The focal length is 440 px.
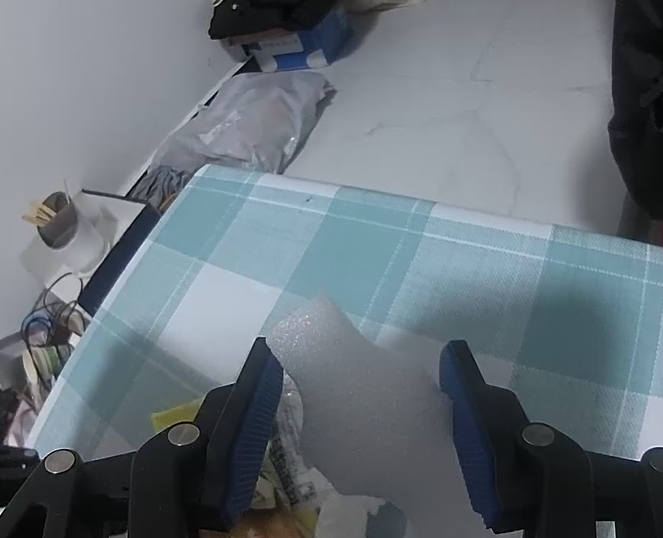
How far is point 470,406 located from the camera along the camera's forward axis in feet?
0.27

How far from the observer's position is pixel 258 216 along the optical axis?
31.7cm

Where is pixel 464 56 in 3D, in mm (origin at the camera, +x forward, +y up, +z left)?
(1051, 578, -357)

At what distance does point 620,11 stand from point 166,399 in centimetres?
42.6

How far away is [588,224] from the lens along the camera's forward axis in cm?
66.9

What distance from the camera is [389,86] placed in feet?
3.53

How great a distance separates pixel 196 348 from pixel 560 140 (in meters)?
0.82

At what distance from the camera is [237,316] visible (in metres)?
0.28

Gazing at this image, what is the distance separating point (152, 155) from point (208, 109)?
8.46 inches

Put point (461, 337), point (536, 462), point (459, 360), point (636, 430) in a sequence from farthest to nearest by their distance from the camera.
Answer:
point (461, 337)
point (636, 430)
point (459, 360)
point (536, 462)

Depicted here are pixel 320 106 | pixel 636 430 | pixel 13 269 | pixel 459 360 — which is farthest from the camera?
pixel 320 106

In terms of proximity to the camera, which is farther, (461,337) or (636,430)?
(461,337)

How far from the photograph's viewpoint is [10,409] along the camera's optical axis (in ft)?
2.84

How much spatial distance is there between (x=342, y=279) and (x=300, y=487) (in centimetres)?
12.3

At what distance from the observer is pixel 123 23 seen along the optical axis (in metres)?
0.92

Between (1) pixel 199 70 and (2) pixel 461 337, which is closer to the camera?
(2) pixel 461 337

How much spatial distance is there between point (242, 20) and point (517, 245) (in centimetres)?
107.7

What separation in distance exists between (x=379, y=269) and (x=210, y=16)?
1.23 meters

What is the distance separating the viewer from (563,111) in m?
0.83

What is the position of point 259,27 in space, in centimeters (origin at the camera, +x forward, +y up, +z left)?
(103.3, 64.2, 20.5)

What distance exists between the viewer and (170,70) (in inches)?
43.03

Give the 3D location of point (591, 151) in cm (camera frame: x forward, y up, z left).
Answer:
(74.3, 23.2, -52.3)

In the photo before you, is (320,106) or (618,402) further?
(320,106)
